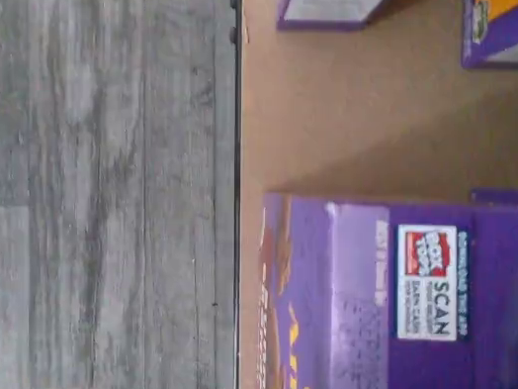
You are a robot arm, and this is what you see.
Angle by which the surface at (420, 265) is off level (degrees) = 5
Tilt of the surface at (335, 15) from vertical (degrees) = 0
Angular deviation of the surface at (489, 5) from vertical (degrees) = 1
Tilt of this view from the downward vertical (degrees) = 3
